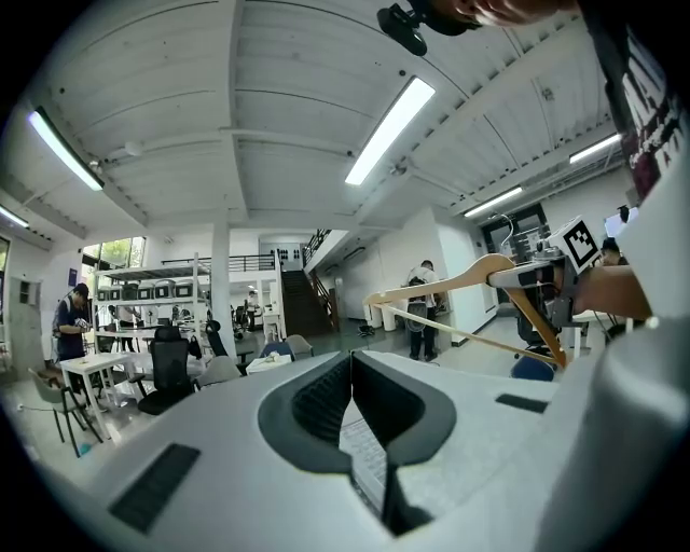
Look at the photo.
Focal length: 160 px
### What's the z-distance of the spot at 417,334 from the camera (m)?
2.418 m

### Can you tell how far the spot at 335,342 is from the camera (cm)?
341.1 cm

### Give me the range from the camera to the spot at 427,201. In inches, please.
113.4 in

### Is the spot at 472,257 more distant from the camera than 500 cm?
No

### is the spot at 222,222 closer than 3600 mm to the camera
Yes

